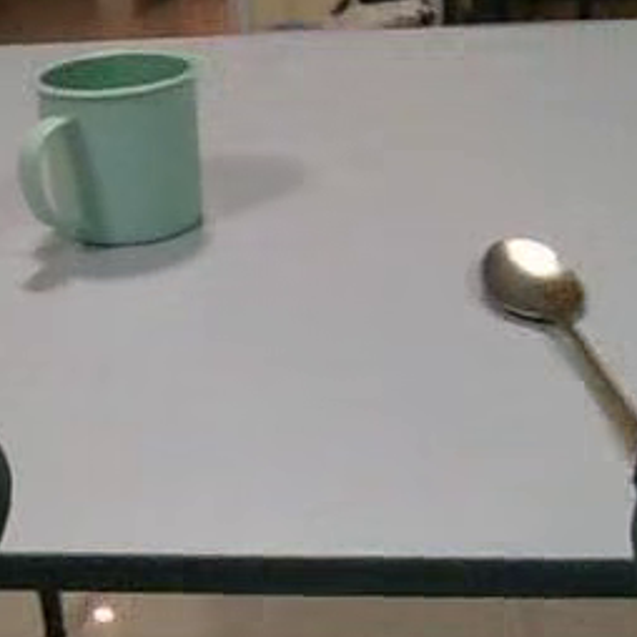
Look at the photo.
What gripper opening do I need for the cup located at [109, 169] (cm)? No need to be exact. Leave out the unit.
8

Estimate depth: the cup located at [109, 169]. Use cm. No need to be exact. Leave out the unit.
48

